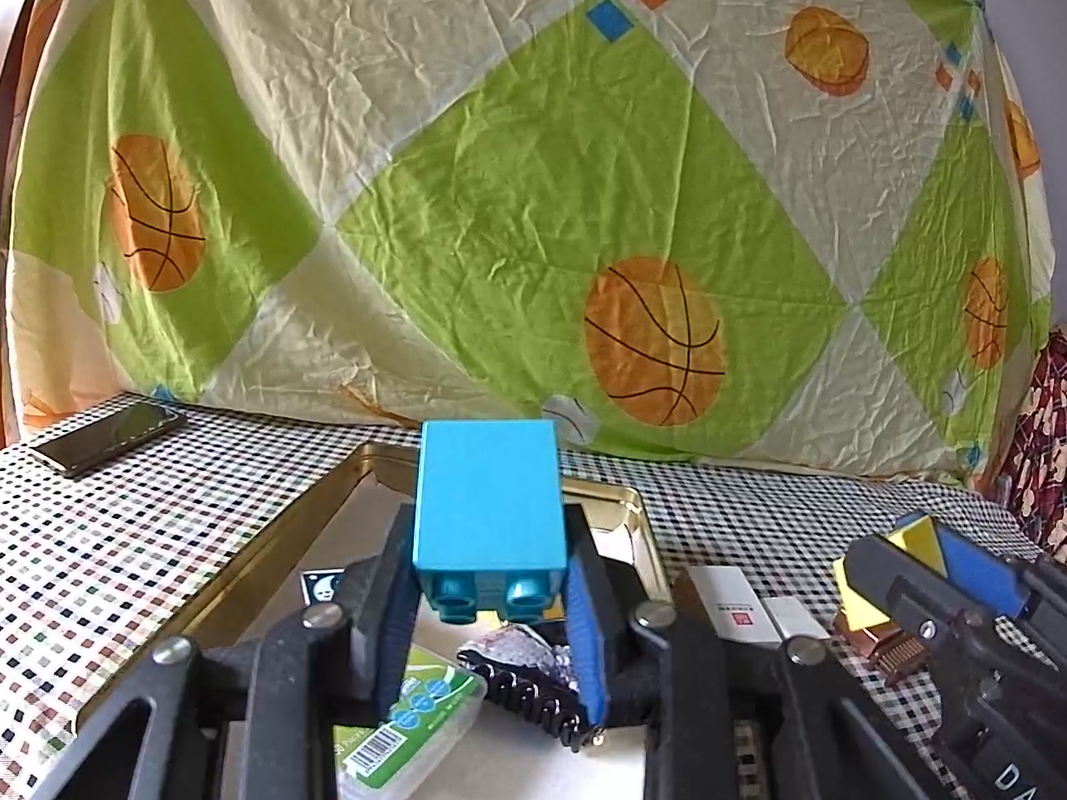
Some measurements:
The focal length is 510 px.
Which vertical line of a 3x3 composition grid lies closer to the gold tin tray seen at (220,612): left or right?
left
If the image's left-right axis were reversed, which side of the blue toy block seen at (487,536) would the phone be on: left or right?
right
If a tape measure were stretched from the blue toy block seen at (487,536) to the phone, which way would it unroll in the image, left or right?
left
